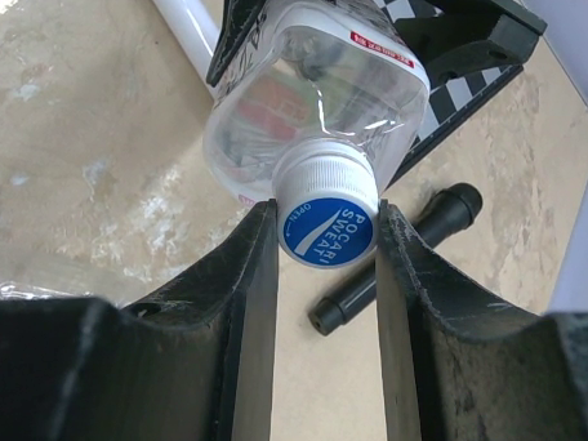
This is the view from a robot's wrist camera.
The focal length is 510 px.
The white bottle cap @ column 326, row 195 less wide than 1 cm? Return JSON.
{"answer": false}
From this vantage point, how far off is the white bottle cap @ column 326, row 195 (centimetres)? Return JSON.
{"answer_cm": 13.4}
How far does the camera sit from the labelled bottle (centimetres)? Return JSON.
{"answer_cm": 17.2}
